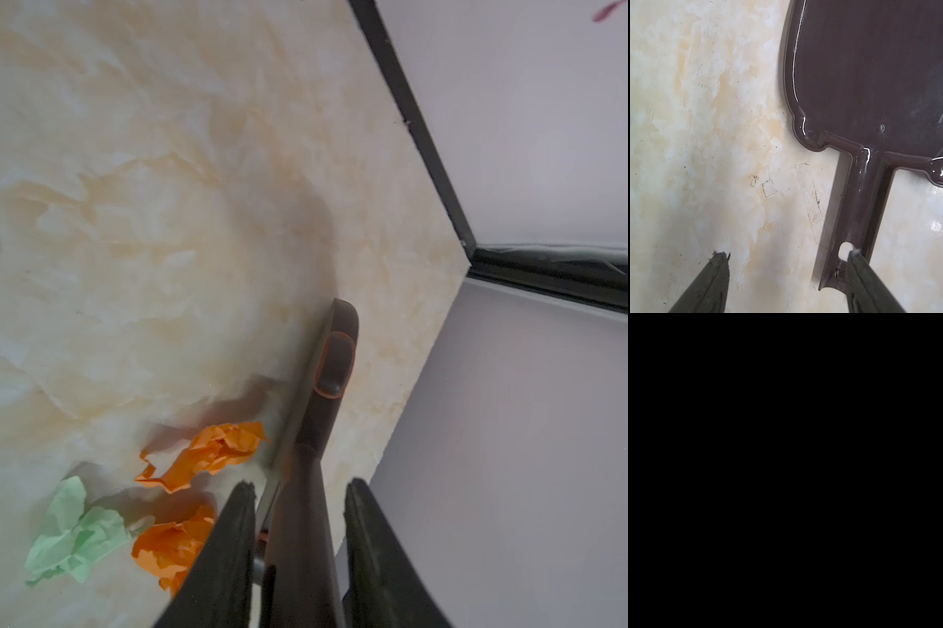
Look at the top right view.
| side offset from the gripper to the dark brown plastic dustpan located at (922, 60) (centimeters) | 10.2 right |
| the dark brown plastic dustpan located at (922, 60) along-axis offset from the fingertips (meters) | 0.100 |
